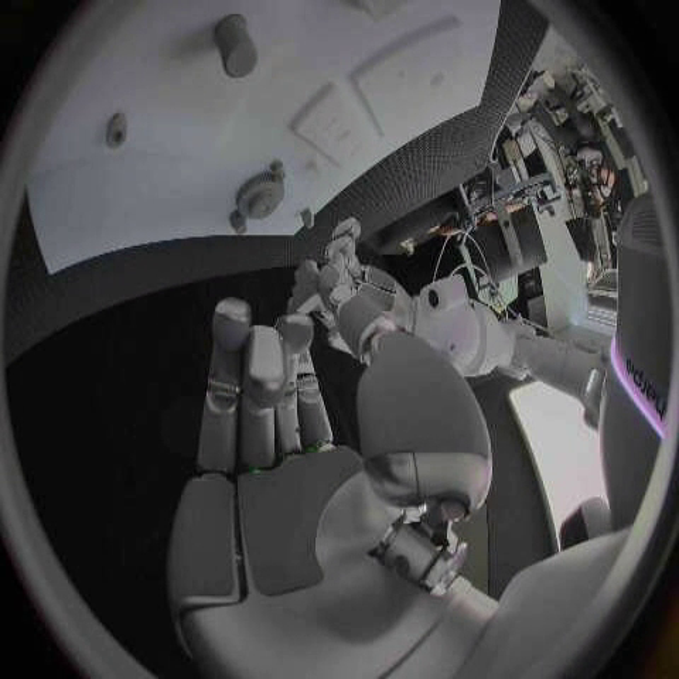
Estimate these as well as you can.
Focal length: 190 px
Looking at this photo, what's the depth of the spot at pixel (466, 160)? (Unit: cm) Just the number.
31.6
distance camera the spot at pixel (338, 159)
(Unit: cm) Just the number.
20.8
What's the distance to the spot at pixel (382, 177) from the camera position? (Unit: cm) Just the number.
30.6
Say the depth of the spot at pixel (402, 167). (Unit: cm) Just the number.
29.1
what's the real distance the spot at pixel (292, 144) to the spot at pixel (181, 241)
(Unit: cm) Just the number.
16.9
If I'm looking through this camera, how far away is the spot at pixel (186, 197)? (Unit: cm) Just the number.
13.5
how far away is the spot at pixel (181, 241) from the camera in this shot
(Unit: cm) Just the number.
18.8
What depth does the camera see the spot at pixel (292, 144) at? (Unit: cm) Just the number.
15.6
